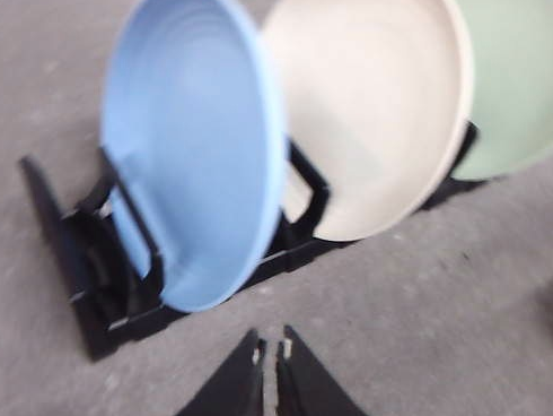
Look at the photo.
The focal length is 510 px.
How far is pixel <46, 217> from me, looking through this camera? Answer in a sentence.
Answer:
The depth is 12.5 inches.
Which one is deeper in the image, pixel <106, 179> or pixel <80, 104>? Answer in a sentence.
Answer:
Pixel <80, 104> is further.
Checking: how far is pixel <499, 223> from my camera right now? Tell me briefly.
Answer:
Approximately 18.2 inches.
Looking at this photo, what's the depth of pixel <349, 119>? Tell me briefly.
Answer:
Looks like 15.6 inches.
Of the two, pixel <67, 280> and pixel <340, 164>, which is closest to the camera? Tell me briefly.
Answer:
Closer: pixel <67, 280>
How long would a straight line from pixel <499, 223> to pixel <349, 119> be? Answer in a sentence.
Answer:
I'd say 7.0 inches.
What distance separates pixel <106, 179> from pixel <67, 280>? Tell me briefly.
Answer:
About 4.2 inches apart.
